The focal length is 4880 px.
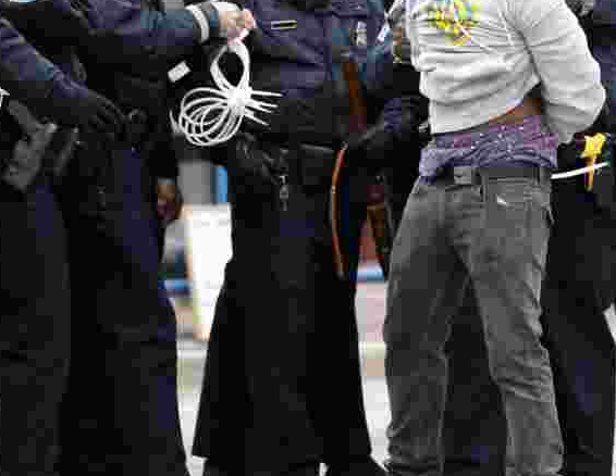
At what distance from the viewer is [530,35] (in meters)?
12.9

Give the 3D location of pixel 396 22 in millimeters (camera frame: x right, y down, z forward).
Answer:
(250, -610, 13765)

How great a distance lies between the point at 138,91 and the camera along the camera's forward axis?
1431 cm

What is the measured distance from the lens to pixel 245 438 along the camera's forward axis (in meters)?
15.2

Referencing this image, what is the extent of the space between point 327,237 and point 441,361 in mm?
1351

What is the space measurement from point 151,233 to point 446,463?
1.10 metres

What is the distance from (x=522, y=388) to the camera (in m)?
13.0

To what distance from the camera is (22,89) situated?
12.7 meters

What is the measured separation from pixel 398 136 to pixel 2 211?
1489 mm

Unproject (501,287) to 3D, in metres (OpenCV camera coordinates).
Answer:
(0.51, 0.13, 12.96)

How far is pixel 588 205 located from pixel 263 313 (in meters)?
1.21

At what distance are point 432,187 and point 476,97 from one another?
1.23 ft

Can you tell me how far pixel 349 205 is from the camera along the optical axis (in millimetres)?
14813

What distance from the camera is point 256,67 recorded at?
48.4 ft

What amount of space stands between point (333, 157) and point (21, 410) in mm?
1549

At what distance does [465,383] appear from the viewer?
46.2 ft

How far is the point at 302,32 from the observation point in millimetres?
14719

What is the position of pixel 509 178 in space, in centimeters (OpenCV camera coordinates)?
(54, -16, 1298)
